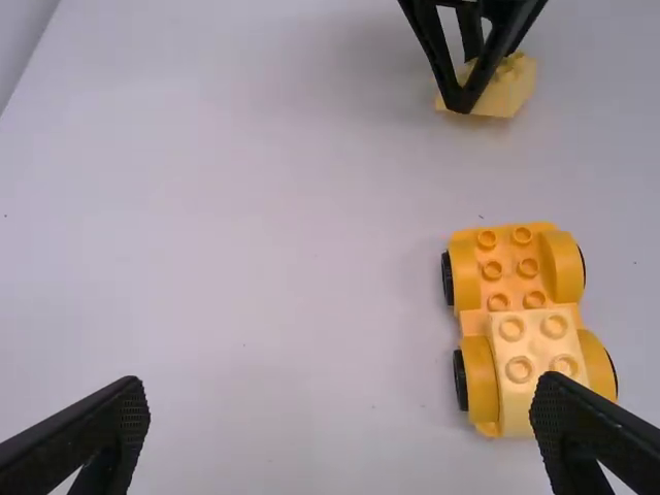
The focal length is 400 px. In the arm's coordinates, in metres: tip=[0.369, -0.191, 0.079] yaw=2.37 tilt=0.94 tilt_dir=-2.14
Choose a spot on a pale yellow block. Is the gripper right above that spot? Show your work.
Pale yellow block: pixel (532, 340)
Where the gripper would land: (404, 422)
Offset right in the picture ≈ 0.058 m
Offset up in the picture ≈ 0.027 m
Picture right, in the arm's axes = (cos(yaw), sin(yaw)) = (cos(2.37), sin(2.37)) = (-0.717, 0.697)
Picture up, in the arm's axes = (-sin(yaw), cos(yaw)) = (-0.697, -0.717)
Move = offset right · picture right + offset up · picture up = 0.058 · (-0.717, 0.697) + 0.027 · (-0.697, -0.717) = (-0.060, 0.021) m
Goal = tip + move = (0.369, -0.191) + (-0.060, 0.021) = (0.309, -0.170) m
Distance to move = √((-0.060)² + 0.021²) = 0.064 m
Lined up (within 0.02 m)? 0.064 ≥ 0.02, so no
